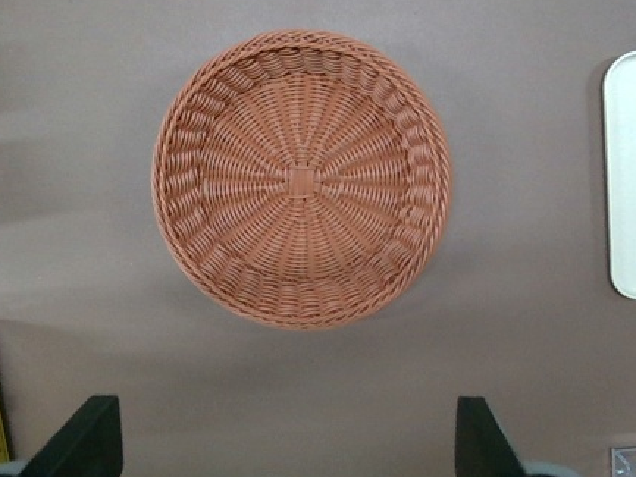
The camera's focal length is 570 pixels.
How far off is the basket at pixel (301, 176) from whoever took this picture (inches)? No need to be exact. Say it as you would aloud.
Twenty-three inches.

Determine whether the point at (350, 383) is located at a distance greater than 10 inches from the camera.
Yes.

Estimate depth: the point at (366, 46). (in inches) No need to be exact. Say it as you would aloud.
Twenty-one inches.

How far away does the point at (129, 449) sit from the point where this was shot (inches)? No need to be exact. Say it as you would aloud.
Twenty-six inches.

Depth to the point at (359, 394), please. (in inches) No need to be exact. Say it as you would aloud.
Twenty-six inches.

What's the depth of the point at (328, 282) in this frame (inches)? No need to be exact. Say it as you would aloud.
Twenty-four inches.

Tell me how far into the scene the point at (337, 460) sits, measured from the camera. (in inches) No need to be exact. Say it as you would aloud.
Twenty-six inches.

